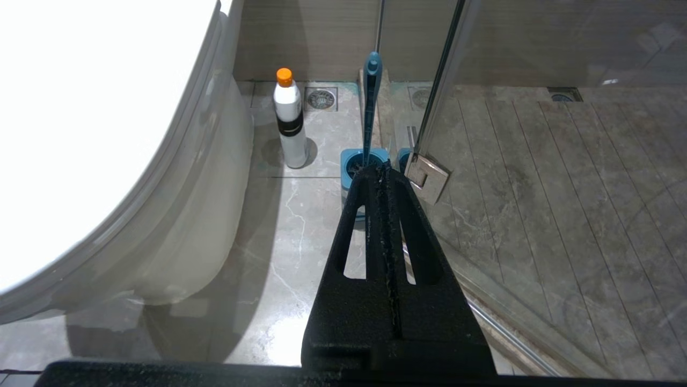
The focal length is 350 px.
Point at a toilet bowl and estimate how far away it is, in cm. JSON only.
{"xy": [125, 180], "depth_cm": 34.2}
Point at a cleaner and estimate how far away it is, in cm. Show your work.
Position in the image: (287, 94)
Edge pixels: (277, 120), (302, 116)
Span in the image = √((302 − 277)² + (120 − 116)²) = 25 px
Real span ≈ 5.2 cm
Distance = focal length × real span / span in the image = 350 × 5.2 / 25 = 72.8 cm
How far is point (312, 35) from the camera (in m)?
0.85
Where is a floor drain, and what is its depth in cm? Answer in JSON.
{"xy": [320, 98], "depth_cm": 93.8}
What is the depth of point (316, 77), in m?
0.96
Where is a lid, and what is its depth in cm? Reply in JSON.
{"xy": [94, 76], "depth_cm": 43.8}
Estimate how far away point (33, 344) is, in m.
0.65
